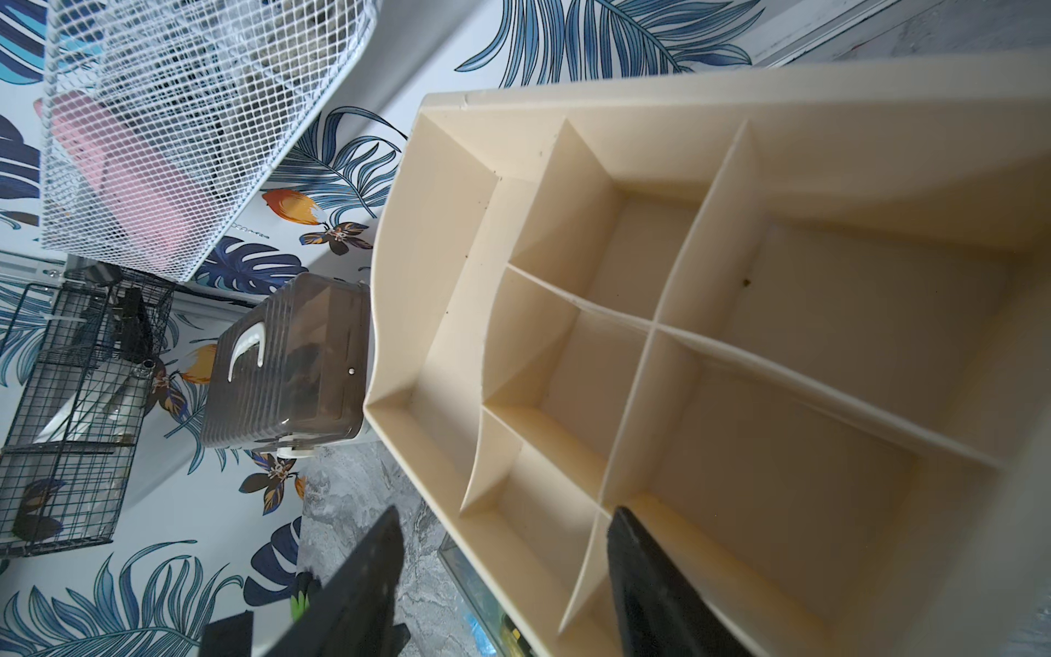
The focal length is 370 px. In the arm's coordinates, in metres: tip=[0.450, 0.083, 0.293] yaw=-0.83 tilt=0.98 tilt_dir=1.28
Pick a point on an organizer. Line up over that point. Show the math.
Organizer: at (739, 96)
Going straight down, the gripper lands at: (601, 510)
Error right in the picture ≈ 0.066 m
Error up in the picture ≈ 0.087 m
Picture right, in the arm's axes = (cos(yaw), sin(yaw)) = (cos(-0.83), sin(-0.83)) = (0.675, -0.738)
Picture up, in the arm's axes = (-sin(yaw), cos(yaw)) = (0.738, 0.675)
Move = error right × picture right + error up × picture up = 0.066 × (0.675, -0.738) + 0.087 × (0.738, 0.675) = (0.109, 0.010) m
Target = tip + move = (0.450, 0.083) + (0.109, 0.010) = (0.559, 0.093) m
Length of the move = √(0.109² + 0.010²) = 0.109 m
Already lined up (within 0.02 m)? 0.109 ≥ 0.02, so no
